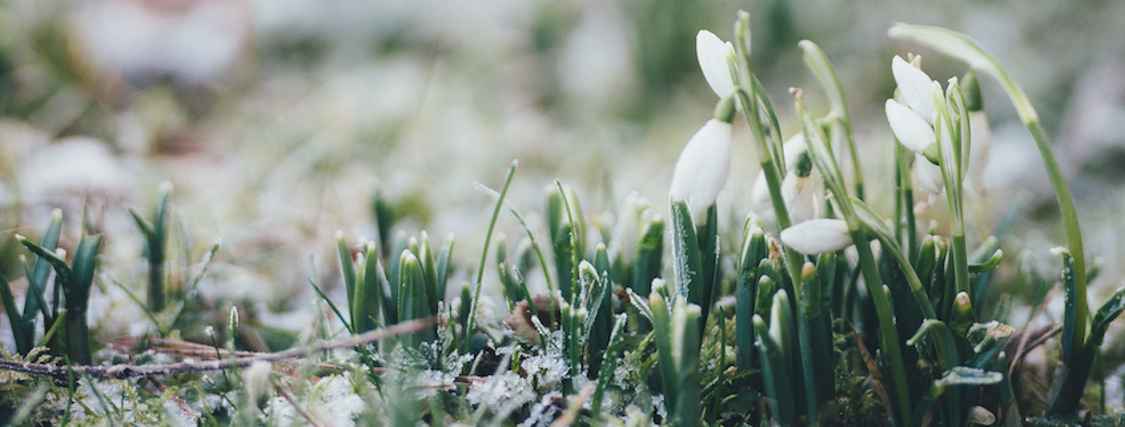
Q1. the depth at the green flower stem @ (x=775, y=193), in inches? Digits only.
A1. 5.4

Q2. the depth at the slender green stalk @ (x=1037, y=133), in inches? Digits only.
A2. 5.7

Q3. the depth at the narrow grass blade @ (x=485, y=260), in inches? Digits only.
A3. 6.9

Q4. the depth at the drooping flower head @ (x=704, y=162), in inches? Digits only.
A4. 5.3

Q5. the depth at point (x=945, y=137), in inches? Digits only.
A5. 5.5

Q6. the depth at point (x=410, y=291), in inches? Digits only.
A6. 6.5

